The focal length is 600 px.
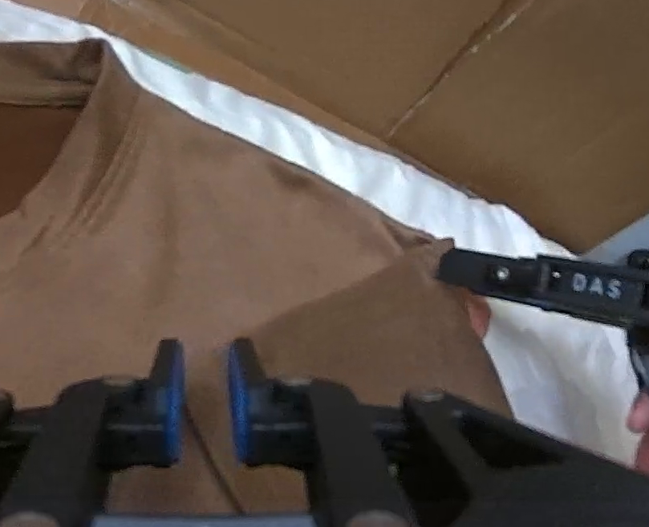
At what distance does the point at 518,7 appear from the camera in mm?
326

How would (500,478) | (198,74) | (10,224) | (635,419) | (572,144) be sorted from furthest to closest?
1. (572,144)
2. (198,74)
3. (635,419)
4. (10,224)
5. (500,478)

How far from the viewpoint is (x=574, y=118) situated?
39.0 centimetres

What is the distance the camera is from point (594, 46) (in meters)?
0.337

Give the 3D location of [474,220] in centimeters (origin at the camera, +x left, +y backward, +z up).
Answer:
(-10.2, -39.0, 2.7)

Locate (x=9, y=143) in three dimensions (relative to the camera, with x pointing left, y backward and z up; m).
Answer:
(0.112, -0.186, 0.042)

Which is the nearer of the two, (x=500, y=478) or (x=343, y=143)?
(x=500, y=478)

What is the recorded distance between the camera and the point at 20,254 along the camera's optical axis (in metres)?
0.169

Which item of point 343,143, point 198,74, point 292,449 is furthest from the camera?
point 343,143

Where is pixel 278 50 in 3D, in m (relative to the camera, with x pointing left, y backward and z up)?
(0.027, -0.364, 0.138)

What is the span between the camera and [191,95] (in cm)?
28.1

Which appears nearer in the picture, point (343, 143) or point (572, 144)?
point (343, 143)

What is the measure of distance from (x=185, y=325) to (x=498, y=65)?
0.276 m

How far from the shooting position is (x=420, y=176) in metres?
0.379

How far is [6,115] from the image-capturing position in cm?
18.9

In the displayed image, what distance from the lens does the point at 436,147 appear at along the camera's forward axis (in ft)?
1.396

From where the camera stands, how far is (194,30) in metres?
0.348

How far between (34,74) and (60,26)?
0.067 m

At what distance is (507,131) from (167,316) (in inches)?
12.01

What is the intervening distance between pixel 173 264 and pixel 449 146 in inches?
10.85

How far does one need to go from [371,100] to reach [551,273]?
20.1cm

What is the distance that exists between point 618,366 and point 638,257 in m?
0.116

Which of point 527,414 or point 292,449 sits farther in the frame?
point 527,414
